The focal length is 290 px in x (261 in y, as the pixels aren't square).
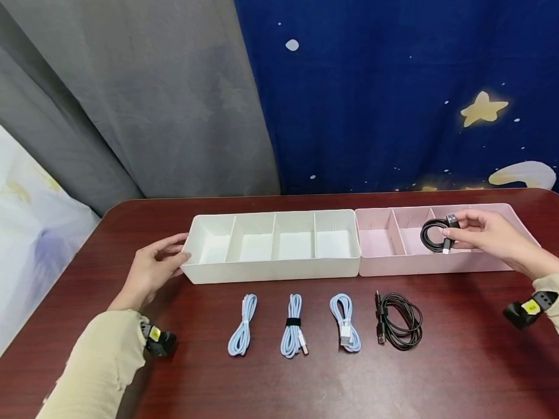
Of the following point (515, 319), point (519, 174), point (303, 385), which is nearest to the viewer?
point (515, 319)

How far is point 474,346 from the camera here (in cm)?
37.5

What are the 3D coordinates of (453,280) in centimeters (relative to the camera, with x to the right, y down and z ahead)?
(29.4, 13.5, 45.4)

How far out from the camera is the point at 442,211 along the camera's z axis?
1.603ft

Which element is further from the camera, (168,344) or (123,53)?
(123,53)

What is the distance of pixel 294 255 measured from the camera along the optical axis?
1.758 feet

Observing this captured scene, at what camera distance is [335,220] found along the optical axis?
1.849 ft

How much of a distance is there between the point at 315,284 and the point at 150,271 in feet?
0.806

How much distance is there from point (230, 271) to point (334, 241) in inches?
7.78

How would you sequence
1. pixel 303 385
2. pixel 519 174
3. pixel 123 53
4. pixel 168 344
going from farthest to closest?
pixel 519 174 > pixel 123 53 > pixel 168 344 > pixel 303 385

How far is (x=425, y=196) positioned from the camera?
61.0 cm

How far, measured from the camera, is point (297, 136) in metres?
0.528

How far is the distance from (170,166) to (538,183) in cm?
79.3

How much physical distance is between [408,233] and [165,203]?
1.757 feet

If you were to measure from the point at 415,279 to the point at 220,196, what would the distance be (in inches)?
18.18

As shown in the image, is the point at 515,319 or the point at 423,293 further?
the point at 423,293

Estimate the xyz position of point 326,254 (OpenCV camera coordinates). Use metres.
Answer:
(0.086, 0.092, 0.526)

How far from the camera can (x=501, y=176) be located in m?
0.555

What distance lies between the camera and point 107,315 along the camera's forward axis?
37.7 cm

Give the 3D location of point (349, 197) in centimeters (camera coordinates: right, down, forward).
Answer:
(15.8, -3.0, 64.3)

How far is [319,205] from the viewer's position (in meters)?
0.626

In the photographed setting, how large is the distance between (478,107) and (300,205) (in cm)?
39.5

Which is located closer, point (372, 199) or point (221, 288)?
point (221, 288)
